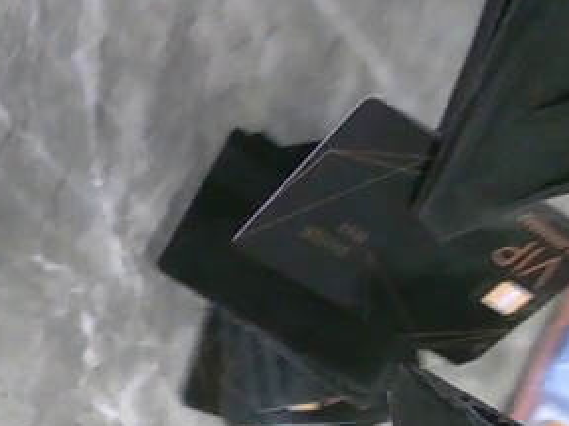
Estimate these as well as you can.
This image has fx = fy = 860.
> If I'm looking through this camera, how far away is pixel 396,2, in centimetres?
Roughly 30.7 centimetres from the viewpoint.
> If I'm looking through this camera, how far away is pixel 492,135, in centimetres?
Roughly 19.9 centimetres from the viewpoint.
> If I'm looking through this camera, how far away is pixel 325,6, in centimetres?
Roughly 29.9 centimetres from the viewpoint.
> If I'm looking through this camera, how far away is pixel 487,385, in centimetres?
Roughly 31.1 centimetres from the viewpoint.
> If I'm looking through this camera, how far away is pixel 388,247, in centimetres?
Roughly 22.5 centimetres from the viewpoint.
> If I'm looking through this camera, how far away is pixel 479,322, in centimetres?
Roughly 24.1 centimetres from the viewpoint.
